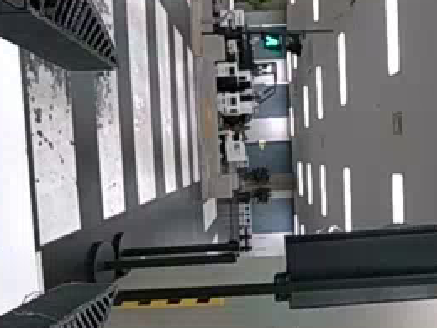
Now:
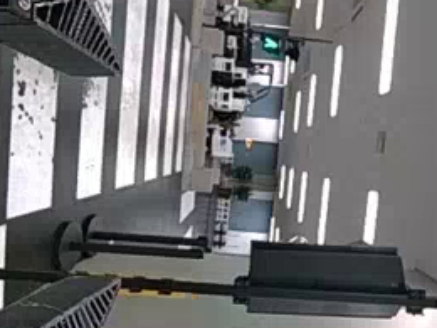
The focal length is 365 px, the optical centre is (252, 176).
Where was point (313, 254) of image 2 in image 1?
[350, 242]
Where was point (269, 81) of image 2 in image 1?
[274, 80]
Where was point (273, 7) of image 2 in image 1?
[267, 6]
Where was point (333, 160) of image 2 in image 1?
[350, 149]
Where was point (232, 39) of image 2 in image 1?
[232, 43]
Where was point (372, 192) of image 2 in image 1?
[395, 175]
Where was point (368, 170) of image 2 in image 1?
[388, 153]
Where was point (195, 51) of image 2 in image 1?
[198, 60]
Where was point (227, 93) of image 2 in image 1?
[234, 97]
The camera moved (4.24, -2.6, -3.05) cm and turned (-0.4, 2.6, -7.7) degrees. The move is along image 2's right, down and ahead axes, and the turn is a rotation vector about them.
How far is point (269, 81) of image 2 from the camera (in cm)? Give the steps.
In image 1: (274, 80)
Lens distortion: small
Without the rotation = (274, 80) rotated by (0.4, -2.6, 7.7) degrees = (270, 80)
Shift in x = 270 - 269 = 1 px, too small to triangulate
Depth ≈ 1174.6 cm
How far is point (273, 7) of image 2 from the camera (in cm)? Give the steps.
In image 1: (267, 6)
Lens distortion: small
Without the rotation = (267, 6) rotated by (0.4, -2.6, 7.7) degrees = (273, 6)
Shift in y = 6 - 7 = -1 px, too small to triangulate
Depth ≈ 1200.8 cm
